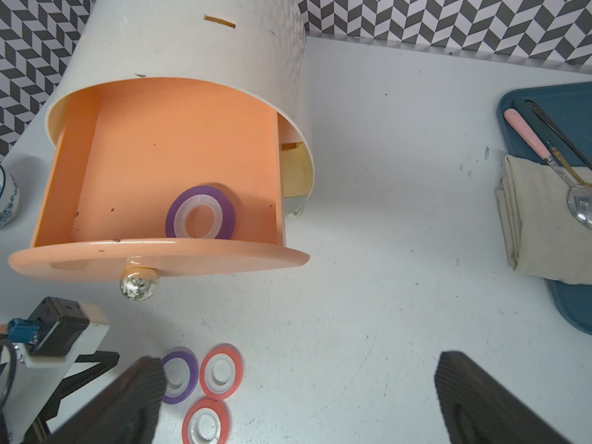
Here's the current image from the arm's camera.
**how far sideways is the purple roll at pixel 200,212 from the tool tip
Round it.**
7 cm to the left

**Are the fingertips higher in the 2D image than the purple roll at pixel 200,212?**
No

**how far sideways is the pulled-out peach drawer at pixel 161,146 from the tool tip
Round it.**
11 cm to the left

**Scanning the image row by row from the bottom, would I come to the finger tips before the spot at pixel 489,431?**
No

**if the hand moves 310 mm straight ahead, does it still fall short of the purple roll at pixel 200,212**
No

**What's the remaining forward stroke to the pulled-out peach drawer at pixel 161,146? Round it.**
18 cm

